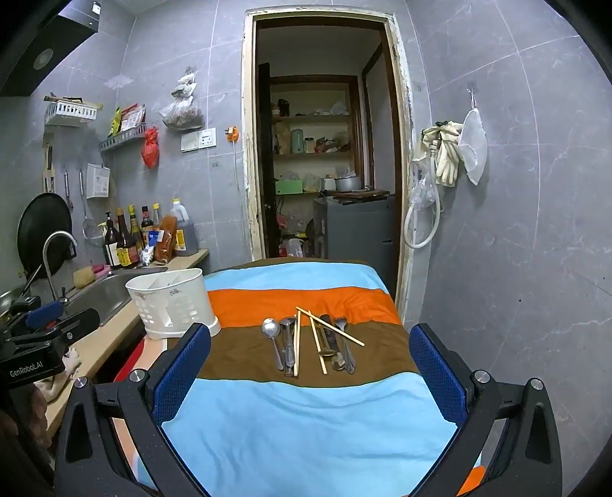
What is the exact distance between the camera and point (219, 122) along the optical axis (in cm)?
84.4

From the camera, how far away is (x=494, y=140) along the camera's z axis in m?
0.498

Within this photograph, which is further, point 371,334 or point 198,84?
point 198,84

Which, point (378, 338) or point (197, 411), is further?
point (378, 338)

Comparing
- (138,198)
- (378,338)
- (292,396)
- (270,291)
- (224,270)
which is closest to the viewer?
(292,396)

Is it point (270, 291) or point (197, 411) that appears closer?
point (197, 411)

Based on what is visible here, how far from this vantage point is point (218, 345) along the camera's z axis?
15.61 inches

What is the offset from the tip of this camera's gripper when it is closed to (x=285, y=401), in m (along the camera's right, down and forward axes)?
(-0.030, 0.152, 0.138)

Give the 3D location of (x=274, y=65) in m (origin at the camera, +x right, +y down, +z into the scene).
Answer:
(-0.323, -1.848, 1.677)

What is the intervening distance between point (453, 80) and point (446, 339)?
1114 millimetres

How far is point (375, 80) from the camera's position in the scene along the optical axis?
4.783 ft

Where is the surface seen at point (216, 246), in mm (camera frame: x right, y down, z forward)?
(-419, -54, 1023)

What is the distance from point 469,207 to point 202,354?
92.5 centimetres

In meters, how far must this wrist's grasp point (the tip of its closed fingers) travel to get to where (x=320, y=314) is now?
0.374

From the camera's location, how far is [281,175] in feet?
7.076

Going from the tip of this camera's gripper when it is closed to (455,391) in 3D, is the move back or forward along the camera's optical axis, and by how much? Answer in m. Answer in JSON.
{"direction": "back", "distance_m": 0.069}

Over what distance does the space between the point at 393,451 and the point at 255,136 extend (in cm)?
109.9

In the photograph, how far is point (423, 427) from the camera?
8.24 inches

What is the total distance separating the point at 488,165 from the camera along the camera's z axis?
560 mm

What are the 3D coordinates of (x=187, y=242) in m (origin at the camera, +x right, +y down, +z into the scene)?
(-0.517, -0.066, 0.917)

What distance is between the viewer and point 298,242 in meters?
2.049

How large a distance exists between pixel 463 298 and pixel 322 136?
6.430 feet

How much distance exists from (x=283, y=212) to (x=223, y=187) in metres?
1.354

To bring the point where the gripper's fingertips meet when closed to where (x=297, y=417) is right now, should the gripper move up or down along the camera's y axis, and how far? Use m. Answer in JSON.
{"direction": "down", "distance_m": 0.161}

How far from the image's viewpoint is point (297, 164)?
2.185 meters

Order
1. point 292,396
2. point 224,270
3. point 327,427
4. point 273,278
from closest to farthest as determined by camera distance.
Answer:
point 327,427, point 292,396, point 273,278, point 224,270

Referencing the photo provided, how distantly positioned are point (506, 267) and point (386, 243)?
0.933m
